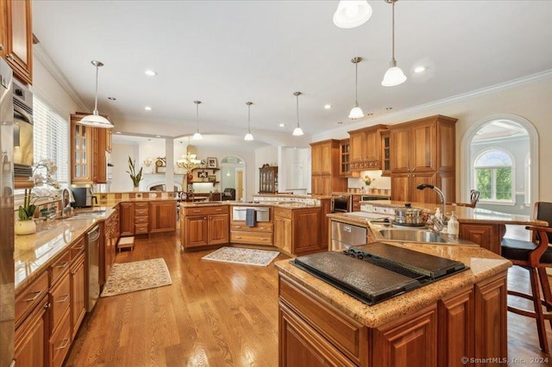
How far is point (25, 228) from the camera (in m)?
1.883
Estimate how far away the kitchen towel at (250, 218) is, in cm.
471.5
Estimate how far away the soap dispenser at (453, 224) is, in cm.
190.6
